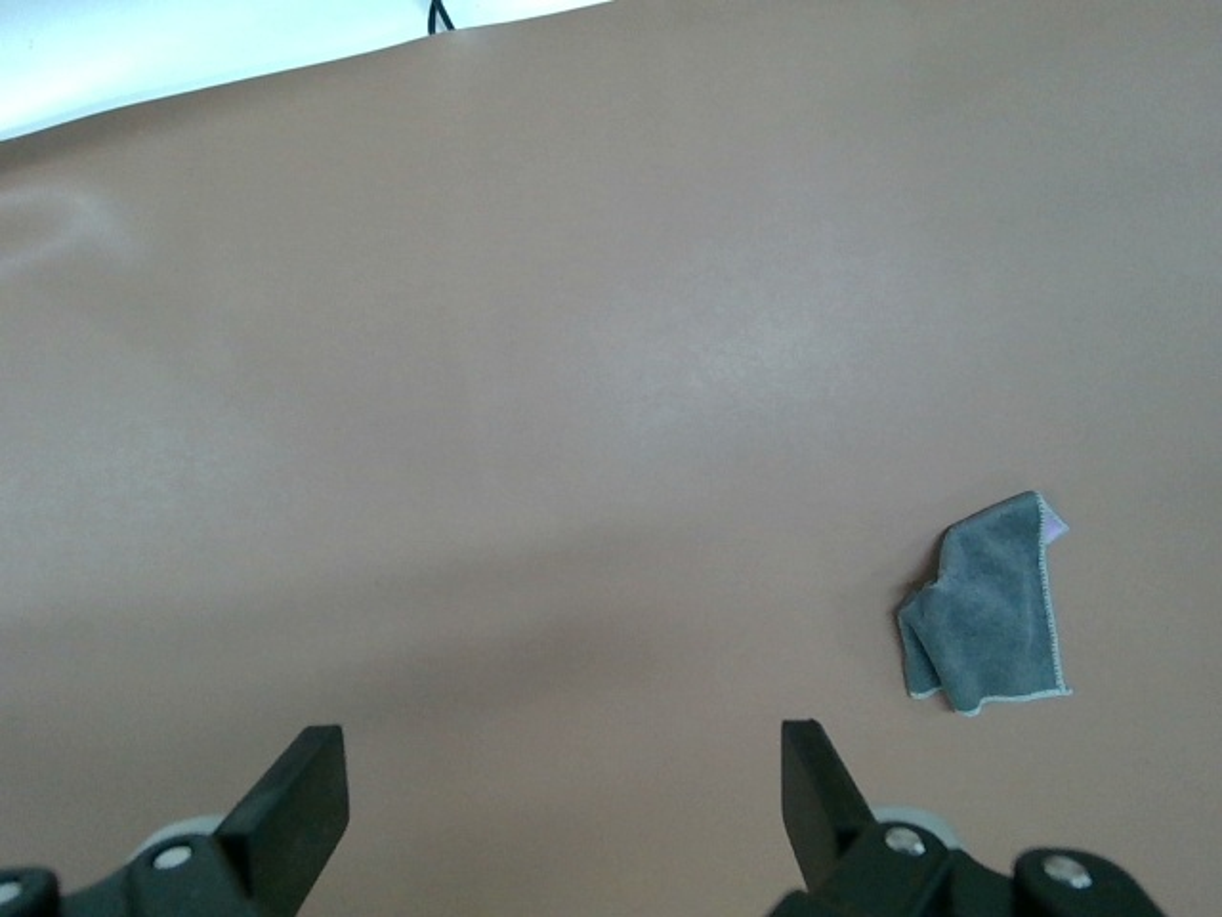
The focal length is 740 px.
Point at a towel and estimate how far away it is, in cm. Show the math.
Pixel: (978, 629)
Edges: (980, 512), (985, 701)
Size in pixels = sqrt((985 - 980)**2 + (701 - 512)**2) = 189 px
Real size ~ 16.6 cm
Depth = focal length * real size / size in pixels = 740 * 16.6 / 189 = 65.0 cm
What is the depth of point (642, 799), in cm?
66.1
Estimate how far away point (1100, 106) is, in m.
0.622
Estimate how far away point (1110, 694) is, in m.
0.641
